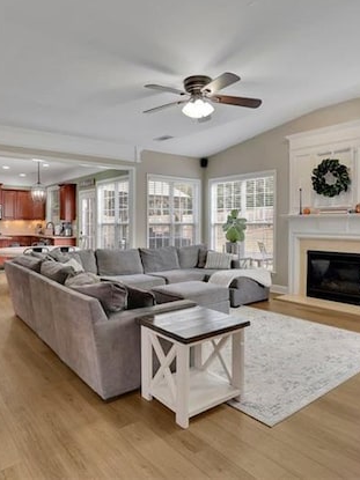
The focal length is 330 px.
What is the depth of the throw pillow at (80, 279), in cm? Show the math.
Edge pixels: (64, 283), (99, 276)
Physical size ≈ 31.5 cm
Size in pixels = √((99 − 64)² + (283 − 276)²) = 36 px
Depth = focal length × physical size ÷ size in pixels = 330 × 31.5 ÷ 36 = 288.8 cm
